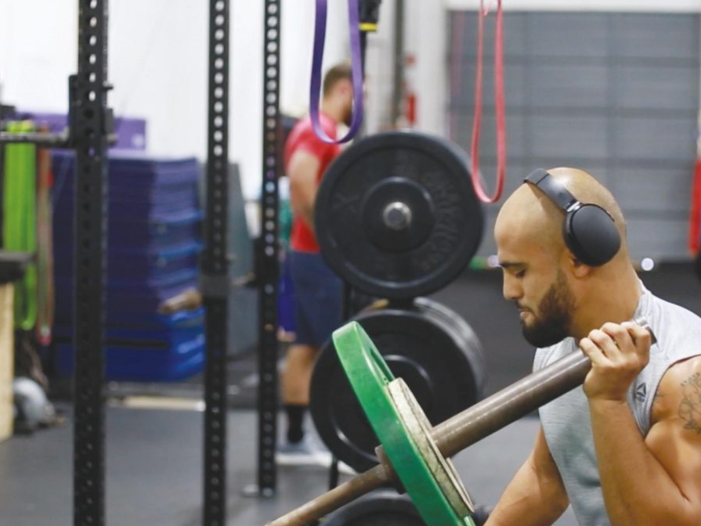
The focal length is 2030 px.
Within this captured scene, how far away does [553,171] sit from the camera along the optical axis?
3.05 meters

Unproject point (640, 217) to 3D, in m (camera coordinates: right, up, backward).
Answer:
(3.05, 0.48, -21.39)

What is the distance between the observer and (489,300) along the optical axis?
16.9 meters

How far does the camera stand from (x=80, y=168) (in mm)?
4740

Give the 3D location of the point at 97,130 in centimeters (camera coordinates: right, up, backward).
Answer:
(-58, 31, -470)

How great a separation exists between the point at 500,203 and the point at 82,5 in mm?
15815

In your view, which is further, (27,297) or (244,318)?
(244,318)

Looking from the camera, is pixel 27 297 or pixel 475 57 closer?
pixel 27 297

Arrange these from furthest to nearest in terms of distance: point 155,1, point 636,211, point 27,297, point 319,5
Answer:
1. point 636,211
2. point 155,1
3. point 27,297
4. point 319,5

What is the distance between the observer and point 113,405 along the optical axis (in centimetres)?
950

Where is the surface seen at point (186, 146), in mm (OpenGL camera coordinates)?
(-999, 707, -12365)

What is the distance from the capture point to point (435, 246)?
17.2 ft

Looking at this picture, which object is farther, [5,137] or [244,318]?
[244,318]

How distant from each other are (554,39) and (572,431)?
59.9 ft

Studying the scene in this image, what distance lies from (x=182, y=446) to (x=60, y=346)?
2.18m

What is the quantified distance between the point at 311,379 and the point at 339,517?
0.77 metres

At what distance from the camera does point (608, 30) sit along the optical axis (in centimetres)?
2115

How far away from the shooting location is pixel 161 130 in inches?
461

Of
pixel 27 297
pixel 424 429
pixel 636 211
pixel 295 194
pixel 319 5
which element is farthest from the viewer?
pixel 636 211

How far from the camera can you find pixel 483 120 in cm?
2166

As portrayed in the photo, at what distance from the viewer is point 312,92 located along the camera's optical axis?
3.68 m

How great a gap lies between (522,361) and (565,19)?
10018 mm

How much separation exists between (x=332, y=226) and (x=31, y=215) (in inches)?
157
